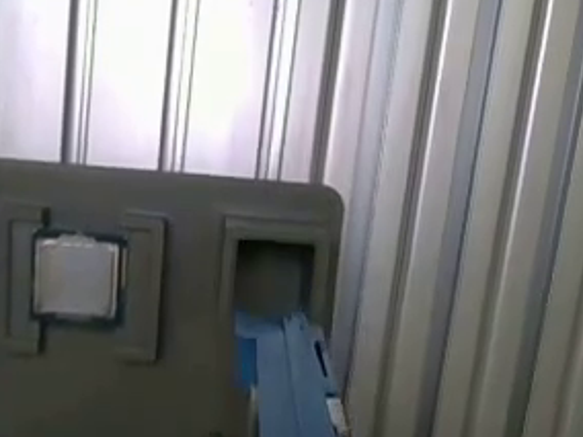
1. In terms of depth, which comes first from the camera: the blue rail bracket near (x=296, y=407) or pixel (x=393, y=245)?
blue rail bracket near (x=296, y=407)
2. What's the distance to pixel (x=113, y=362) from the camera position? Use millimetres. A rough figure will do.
325
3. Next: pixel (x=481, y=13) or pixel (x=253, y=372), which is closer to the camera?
pixel (x=253, y=372)
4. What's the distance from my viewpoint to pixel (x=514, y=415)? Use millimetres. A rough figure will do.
354
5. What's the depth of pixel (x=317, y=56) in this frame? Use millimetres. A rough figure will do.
331
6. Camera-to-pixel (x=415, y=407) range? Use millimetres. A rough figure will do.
348
